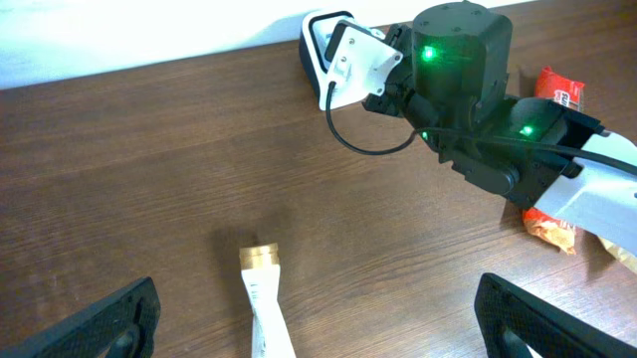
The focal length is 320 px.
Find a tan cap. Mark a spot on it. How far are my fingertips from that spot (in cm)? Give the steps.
Where the fingertips would meet: at (316, 294), depth ≈ 9.5 cm
Tan cap: at (257, 257), depth ≈ 38.7 cm
Forward = object depth - fingertip depth = 38.7 - 9.5 = 29.2 cm
Right of the fingertips ≈ -7.4 cm
Down from the fingertips ≈ 5.9 cm
Distance = √(forward² + right² + down²) = √(29.2² + (-7.4)² + 5.9²) = 30.7 cm
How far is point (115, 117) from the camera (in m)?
0.47
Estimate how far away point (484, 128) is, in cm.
26.6
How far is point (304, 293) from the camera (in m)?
0.43
